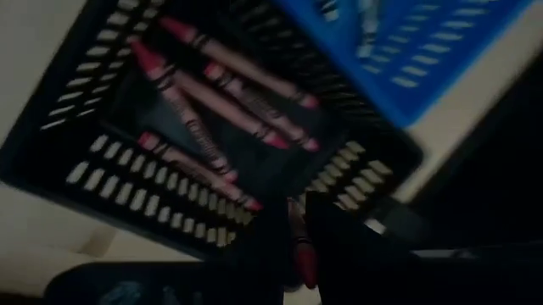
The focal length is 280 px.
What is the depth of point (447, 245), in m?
0.26
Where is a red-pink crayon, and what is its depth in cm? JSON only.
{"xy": [185, 32], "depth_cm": 13.1}
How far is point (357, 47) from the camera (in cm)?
15.8
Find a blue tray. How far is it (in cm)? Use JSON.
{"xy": [436, 34], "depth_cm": 13.8}
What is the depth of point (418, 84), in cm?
13.2
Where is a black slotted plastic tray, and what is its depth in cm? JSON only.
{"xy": [95, 97], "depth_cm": 12.3}
